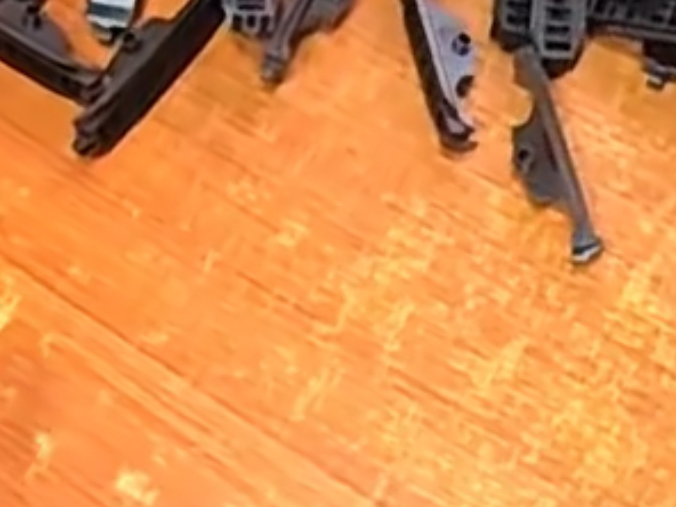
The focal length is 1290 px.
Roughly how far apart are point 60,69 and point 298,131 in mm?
87

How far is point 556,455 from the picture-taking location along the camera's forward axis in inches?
16.17

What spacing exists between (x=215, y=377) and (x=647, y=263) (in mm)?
148

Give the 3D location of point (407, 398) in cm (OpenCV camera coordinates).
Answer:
(2.3, 4.6, 42.0)

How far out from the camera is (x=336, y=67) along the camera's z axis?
0.47m

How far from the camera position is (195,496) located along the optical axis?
0.41m

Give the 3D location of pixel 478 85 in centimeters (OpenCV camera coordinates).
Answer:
(5.1, -6.1, 46.3)

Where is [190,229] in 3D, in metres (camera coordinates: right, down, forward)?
(-0.050, -0.009, 0.448)

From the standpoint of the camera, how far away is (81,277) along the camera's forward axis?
1.446 ft

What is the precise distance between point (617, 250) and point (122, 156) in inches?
6.87

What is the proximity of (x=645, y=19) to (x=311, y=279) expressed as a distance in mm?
150

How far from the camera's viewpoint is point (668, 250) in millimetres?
434

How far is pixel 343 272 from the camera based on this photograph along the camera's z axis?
439 millimetres

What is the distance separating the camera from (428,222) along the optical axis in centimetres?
44.5

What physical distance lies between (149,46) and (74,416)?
0.421 feet

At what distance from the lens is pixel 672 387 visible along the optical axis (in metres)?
0.42

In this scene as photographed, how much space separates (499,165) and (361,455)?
111 millimetres

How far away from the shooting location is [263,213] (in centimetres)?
45.0
